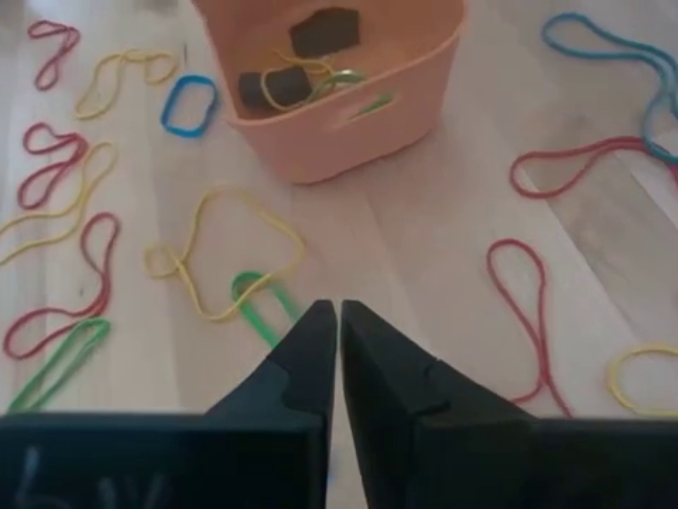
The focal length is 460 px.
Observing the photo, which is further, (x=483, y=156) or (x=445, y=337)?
(x=483, y=156)

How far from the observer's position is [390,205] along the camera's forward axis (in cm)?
29.0

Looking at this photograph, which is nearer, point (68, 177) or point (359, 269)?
point (359, 269)

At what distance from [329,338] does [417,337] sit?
0.173 m

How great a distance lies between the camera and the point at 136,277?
0.985 feet

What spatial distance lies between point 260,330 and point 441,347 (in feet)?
0.332

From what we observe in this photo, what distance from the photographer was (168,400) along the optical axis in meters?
0.257

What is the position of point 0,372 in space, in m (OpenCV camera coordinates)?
(-0.227, 0.079, 0.286)

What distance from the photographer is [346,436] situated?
9.21 inches

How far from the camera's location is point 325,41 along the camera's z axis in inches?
13.63

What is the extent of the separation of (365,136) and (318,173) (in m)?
0.039

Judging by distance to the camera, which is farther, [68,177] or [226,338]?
[68,177]

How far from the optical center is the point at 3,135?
402 mm

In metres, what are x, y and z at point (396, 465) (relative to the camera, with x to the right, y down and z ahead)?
(0.009, 0.033, 0.072)

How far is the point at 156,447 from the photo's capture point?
0.107 ft

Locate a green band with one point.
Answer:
(264,306)

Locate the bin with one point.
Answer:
[328, 85]

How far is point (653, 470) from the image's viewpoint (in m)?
0.037

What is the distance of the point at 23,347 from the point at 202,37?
0.977 ft
